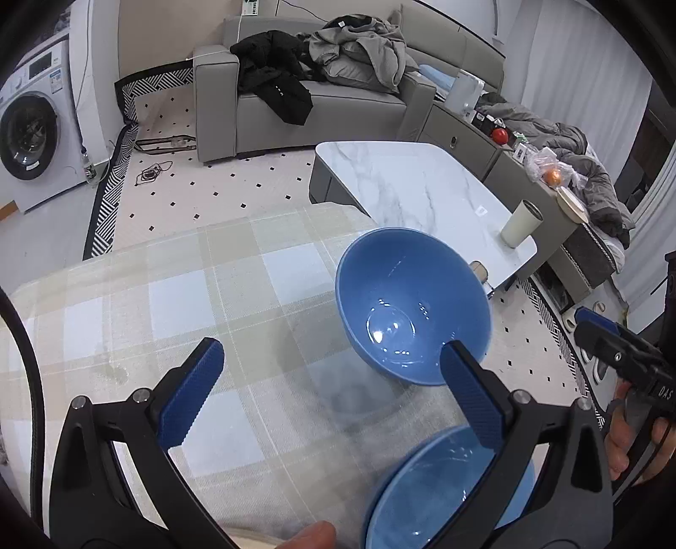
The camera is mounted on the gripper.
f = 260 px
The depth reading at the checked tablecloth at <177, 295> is 326 millimeters.
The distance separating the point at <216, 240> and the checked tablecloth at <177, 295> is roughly 115 millimeters.
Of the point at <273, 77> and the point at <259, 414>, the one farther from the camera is the point at <273, 77>.
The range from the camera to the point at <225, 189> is 1320 millimeters.
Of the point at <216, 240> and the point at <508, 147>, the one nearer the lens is the point at <216, 240>.
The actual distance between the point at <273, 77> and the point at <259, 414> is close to 1612 millimeters.
